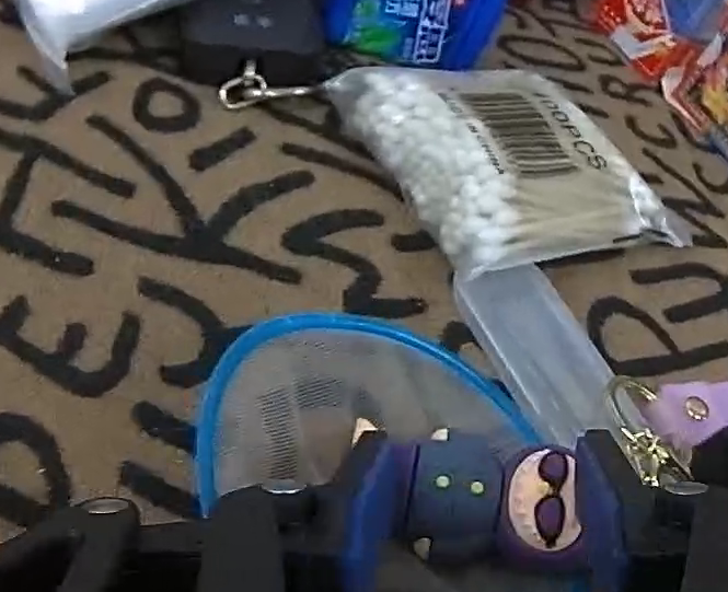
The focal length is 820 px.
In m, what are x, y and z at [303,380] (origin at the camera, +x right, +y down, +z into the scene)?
(-0.014, 0.019, 0.187)

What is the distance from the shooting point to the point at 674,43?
1.115 feet

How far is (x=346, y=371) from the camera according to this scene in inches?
7.56

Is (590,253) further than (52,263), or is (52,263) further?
(590,253)

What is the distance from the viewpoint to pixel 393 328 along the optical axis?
20.3 centimetres

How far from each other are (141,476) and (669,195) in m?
0.216

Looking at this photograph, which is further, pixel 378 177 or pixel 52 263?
pixel 378 177

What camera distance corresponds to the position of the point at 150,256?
0.195m

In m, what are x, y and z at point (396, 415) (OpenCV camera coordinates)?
(0.007, 0.028, 0.188)

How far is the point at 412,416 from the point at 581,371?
0.171 feet

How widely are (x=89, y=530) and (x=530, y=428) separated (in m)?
0.125

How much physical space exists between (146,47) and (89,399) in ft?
0.427

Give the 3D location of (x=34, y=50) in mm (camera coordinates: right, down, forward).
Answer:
(-102, -73, 228)

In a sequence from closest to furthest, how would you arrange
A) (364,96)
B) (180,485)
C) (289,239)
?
1. (180,485)
2. (289,239)
3. (364,96)

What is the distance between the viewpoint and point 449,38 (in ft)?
0.908

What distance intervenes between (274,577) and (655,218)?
8.03 inches

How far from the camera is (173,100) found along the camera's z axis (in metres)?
0.233

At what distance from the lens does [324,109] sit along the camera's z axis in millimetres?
254

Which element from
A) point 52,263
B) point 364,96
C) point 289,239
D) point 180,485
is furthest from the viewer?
point 364,96

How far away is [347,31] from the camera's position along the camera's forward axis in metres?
0.274

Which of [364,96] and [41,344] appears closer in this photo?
[41,344]

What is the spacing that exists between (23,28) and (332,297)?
13.3cm

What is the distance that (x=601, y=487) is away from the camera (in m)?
0.117
